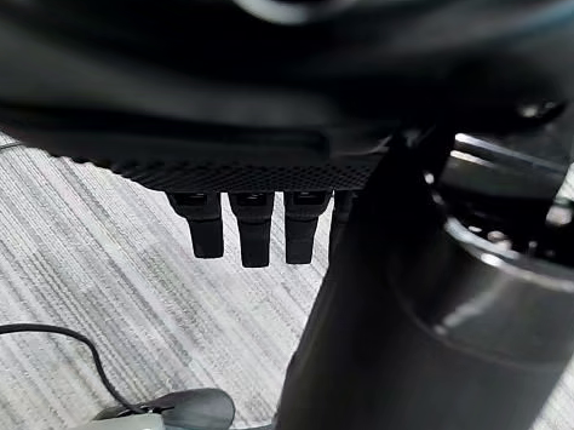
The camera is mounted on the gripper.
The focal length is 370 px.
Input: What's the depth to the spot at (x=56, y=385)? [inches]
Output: 20.5
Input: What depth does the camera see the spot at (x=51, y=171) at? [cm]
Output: 60.9
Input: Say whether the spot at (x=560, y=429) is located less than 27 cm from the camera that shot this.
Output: no
